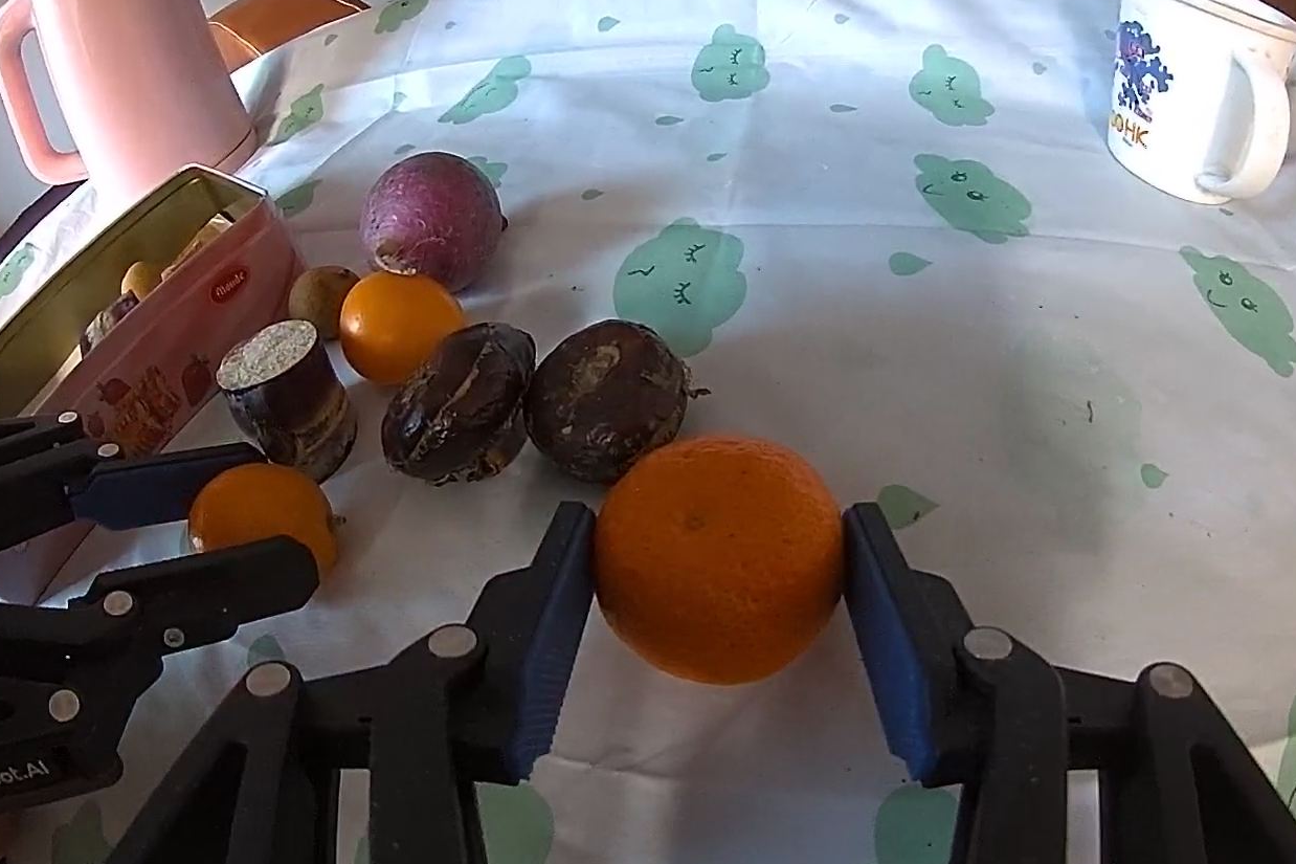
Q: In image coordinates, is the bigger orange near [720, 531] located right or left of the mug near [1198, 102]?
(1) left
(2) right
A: (1) left
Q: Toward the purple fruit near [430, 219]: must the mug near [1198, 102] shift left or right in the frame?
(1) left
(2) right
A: (1) left
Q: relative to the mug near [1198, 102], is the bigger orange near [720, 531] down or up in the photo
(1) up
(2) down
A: (2) down
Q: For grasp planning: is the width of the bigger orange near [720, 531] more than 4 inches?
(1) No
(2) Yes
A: (1) No
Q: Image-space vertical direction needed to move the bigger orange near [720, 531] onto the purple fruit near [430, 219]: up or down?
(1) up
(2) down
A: (1) up
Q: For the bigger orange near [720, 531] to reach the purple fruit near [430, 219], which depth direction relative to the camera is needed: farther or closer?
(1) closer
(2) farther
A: (2) farther
